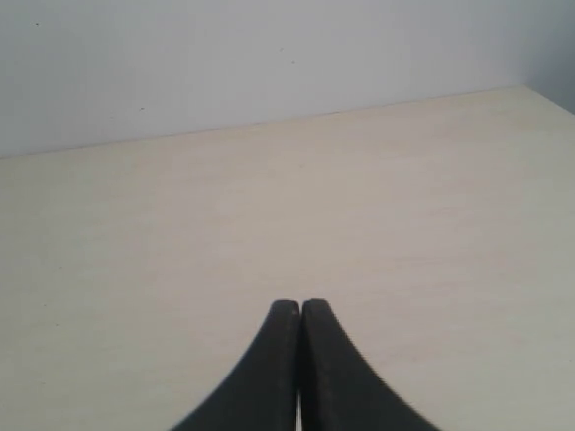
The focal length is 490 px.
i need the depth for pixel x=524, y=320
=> It's roughly 13.6 in from the lens.
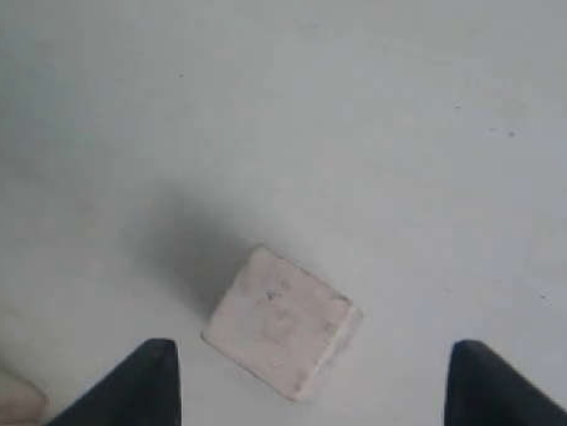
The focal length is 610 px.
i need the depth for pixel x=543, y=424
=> It's roughly 3.3 in from the lens.
